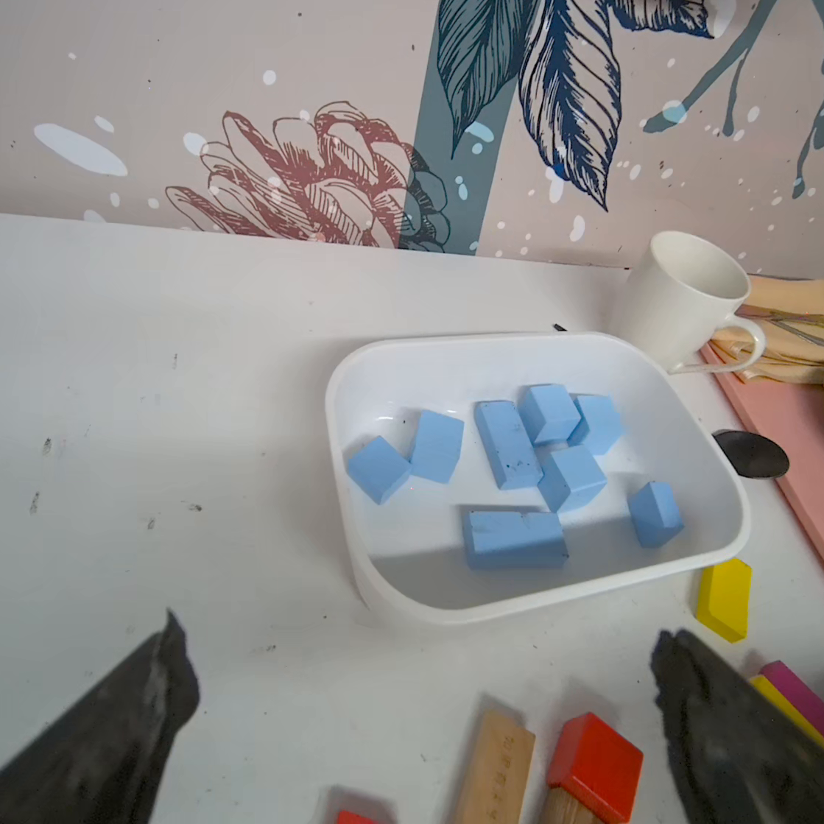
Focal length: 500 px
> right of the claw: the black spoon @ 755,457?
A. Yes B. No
A
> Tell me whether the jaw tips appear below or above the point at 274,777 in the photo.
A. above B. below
A
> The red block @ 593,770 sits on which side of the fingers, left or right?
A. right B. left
A
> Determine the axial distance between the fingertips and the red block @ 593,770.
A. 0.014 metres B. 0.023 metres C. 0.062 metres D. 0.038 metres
C
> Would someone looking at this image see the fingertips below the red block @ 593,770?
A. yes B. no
B
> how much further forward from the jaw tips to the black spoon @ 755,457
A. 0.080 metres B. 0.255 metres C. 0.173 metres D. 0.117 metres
B
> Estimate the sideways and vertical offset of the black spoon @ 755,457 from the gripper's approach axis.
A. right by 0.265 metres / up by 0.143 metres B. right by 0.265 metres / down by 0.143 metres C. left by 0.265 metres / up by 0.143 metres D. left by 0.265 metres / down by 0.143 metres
B
